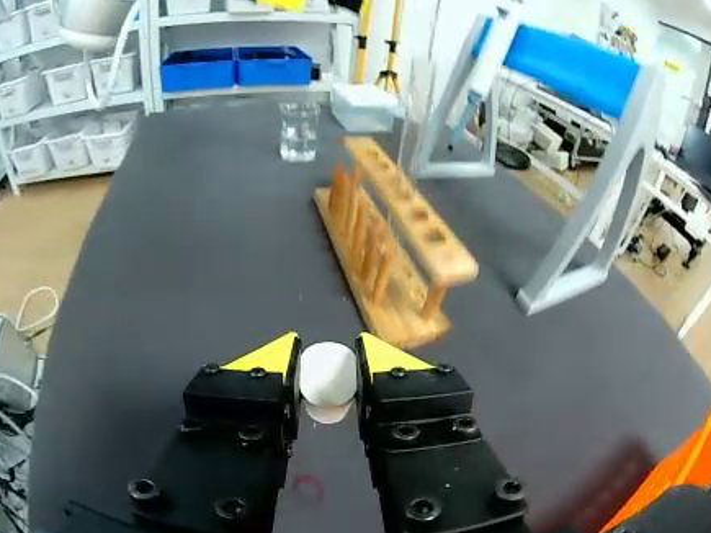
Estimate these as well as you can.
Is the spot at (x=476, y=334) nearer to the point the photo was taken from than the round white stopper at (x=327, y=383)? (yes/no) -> no
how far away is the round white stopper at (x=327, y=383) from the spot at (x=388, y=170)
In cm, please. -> 28.7cm
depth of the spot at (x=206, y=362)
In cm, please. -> 25.4cm
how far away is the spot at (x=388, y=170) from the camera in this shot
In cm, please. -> 34.6cm
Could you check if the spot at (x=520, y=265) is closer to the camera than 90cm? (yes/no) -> yes
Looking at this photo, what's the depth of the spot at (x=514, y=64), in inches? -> 13.5in
